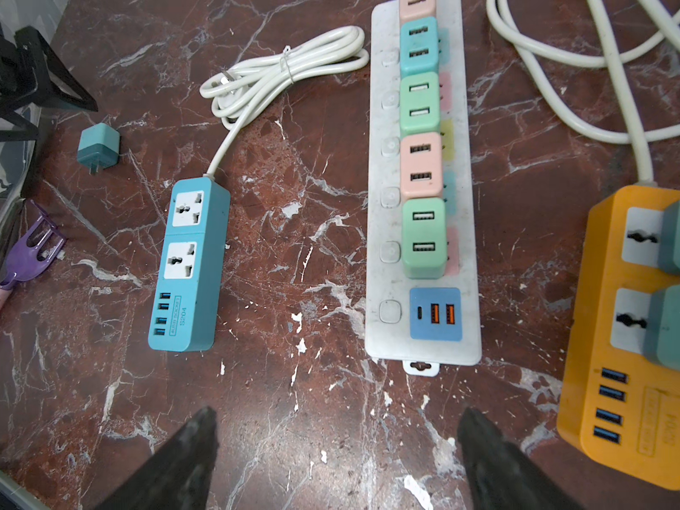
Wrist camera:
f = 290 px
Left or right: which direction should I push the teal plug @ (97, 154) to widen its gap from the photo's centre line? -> left
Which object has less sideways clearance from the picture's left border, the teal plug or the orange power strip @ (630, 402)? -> the teal plug
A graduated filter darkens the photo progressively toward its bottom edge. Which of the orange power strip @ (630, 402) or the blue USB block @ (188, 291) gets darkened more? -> the orange power strip
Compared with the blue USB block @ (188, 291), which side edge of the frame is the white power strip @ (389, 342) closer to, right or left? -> right
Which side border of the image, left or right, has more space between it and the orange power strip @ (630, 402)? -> left
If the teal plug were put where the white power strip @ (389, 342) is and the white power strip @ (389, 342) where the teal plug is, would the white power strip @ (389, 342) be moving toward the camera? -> no
